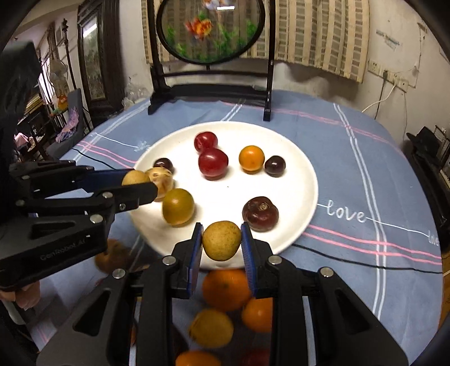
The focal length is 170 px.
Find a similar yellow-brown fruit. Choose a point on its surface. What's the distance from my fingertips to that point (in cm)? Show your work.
Where the fingertips would meet: at (224, 231), depth ≈ 12.9 cm
Similar yellow-brown fruit: at (222, 242), depth ≈ 10.2 cm
Forward = object depth − fingertip depth = 10.2 − 12.9 = -2.7 cm
Right of the fingertips ≈ -0.1 cm
Down from the fingertips ≈ -0.1 cm
Straight-line distance = √(forward² + right² + down²) = √((-2.7)² + (-0.1)² + (-0.1)²) = 2.7 cm
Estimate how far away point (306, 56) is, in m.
0.649
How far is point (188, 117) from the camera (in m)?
0.393
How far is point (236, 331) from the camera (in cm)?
11.6
